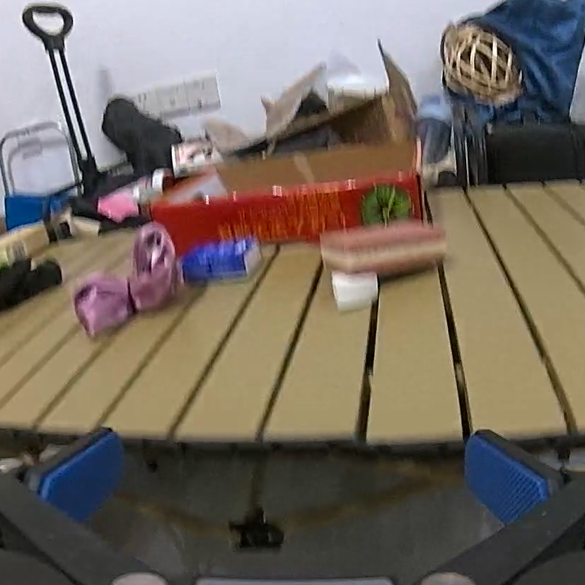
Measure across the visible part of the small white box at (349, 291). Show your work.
True size ≈ 4.1 cm
Opposite edges: (332, 291), (378, 291)
Size in pixels = 378 - 332 = 46 px
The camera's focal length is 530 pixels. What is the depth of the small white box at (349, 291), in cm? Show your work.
Distance from the camera = focal length · true size / size in pixels = 530 · 4.1 / 46 = 47.2 cm
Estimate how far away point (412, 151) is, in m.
0.762
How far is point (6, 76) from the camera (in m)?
1.368
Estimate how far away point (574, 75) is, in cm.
97.4
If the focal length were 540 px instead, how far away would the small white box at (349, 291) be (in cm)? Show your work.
Distance from the camera = focal length · true size / size in pixels = 540 · 4.1 / 46 = 48.1 cm
